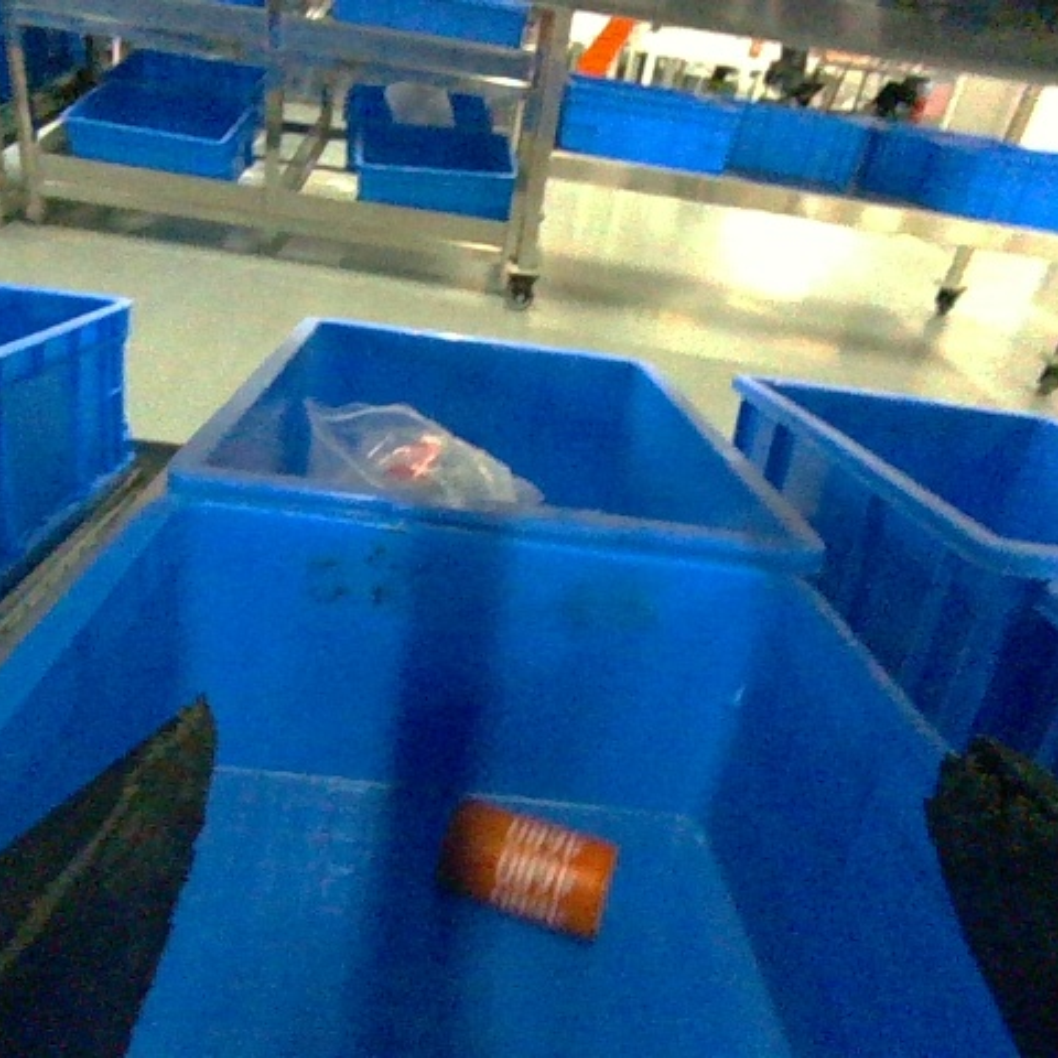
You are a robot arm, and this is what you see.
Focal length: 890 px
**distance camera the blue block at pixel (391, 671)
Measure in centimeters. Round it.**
46 centimeters

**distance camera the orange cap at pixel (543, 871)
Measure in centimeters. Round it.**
40 centimeters

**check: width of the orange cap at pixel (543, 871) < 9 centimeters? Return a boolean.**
True

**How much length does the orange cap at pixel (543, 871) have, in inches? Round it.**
3 inches

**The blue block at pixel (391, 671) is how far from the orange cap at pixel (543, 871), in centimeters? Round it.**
12 centimeters

